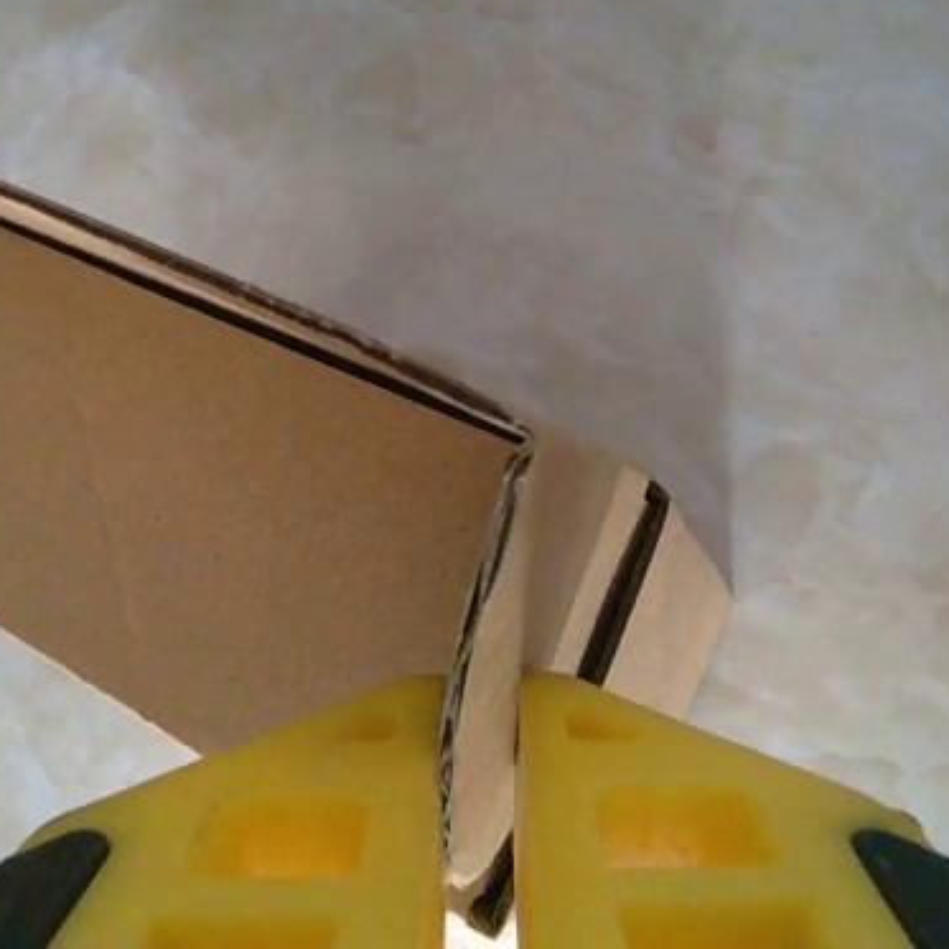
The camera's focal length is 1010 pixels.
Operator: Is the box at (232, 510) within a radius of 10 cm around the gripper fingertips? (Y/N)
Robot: Y
